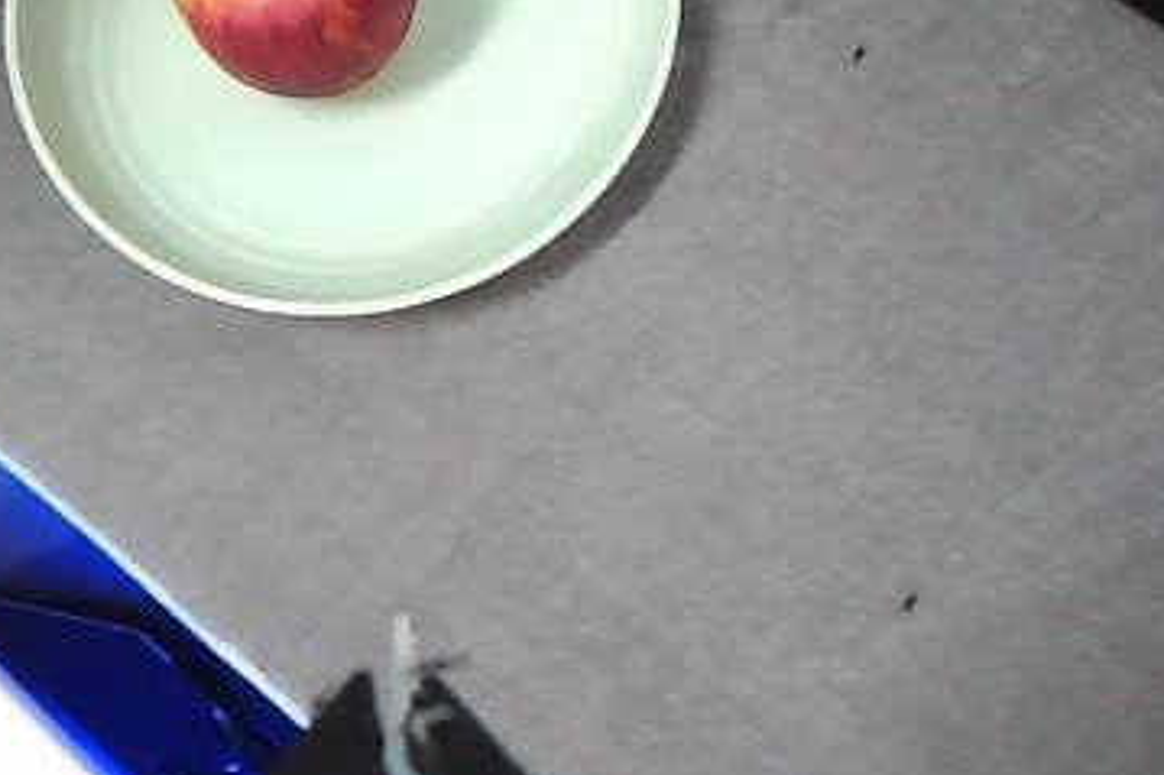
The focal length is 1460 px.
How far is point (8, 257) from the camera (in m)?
0.441
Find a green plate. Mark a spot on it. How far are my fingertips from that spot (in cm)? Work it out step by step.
Where the fingertips would meet: at (397, 712), depth ≈ 13.4 cm
Green plate: at (390, 192), depth ≈ 43.4 cm
Ahead = object depth − fingertip depth = 43.4 − 13.4 = 30.0 cm
Right of the fingertips ≈ -0.2 cm
Down from the fingertips ≈ -9.7 cm
Straight-line distance = √(ahead² + right² + down²) = √(30.0² + (-0.2)² + (-9.7)²) = 31.5 cm
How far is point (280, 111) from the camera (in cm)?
44.3
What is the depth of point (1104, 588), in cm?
39.5
